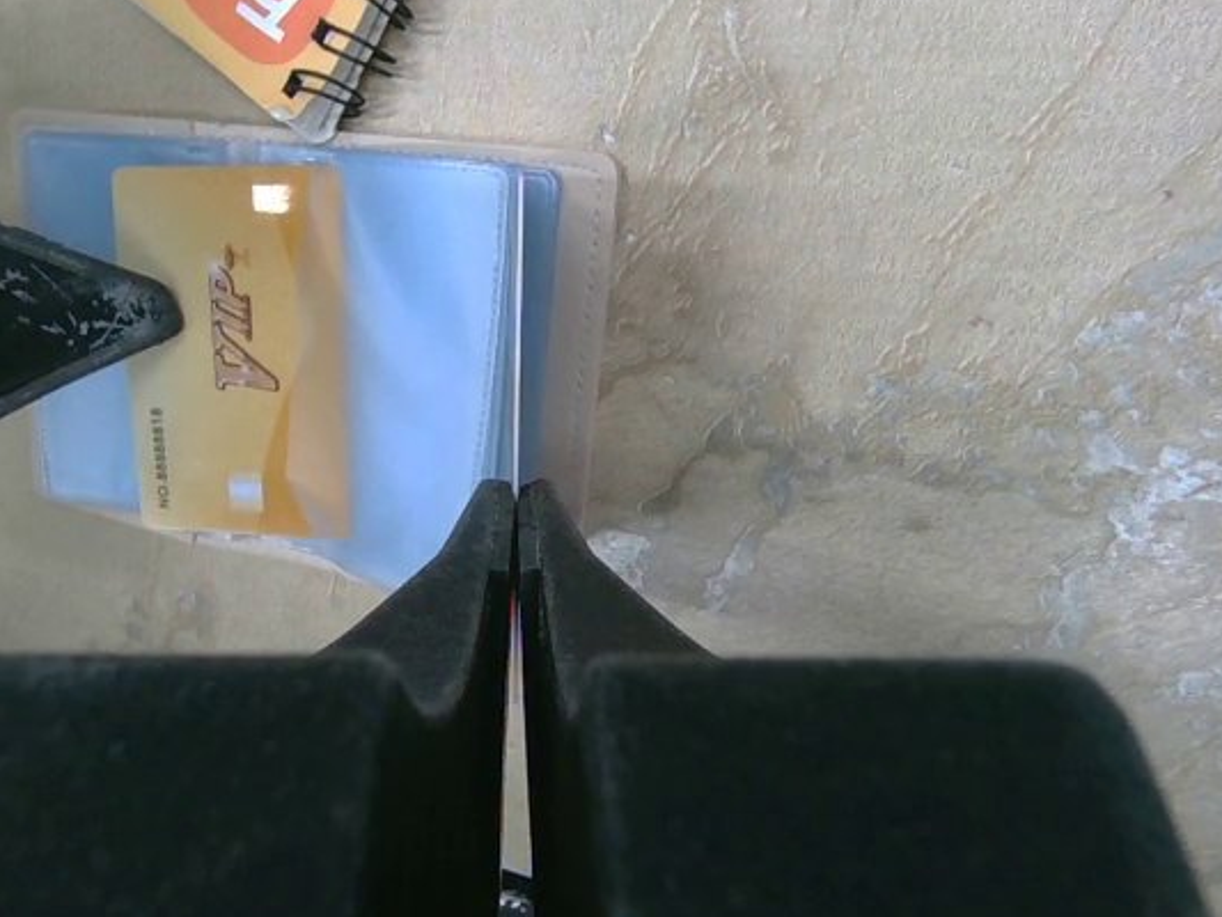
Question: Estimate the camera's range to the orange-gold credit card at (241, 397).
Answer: 207 millimetres

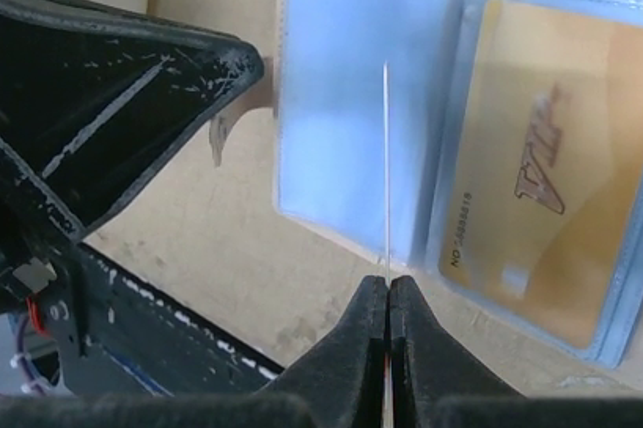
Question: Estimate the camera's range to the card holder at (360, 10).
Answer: 191 millimetres

